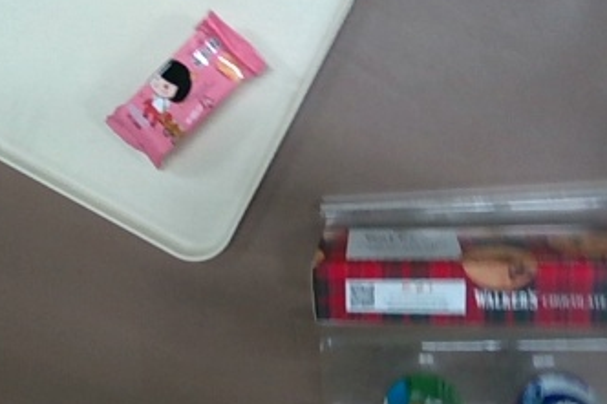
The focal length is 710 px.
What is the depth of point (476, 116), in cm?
51.8
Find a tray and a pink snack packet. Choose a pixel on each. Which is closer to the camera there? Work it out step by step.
Tray: at (8, 33), depth ≈ 57.4 cm
Pink snack packet: at (214, 61), depth ≈ 51.2 cm
Comparison: 51.2 < 57.4
Answer: pink snack packet
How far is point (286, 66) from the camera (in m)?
0.535
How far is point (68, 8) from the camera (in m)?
0.561
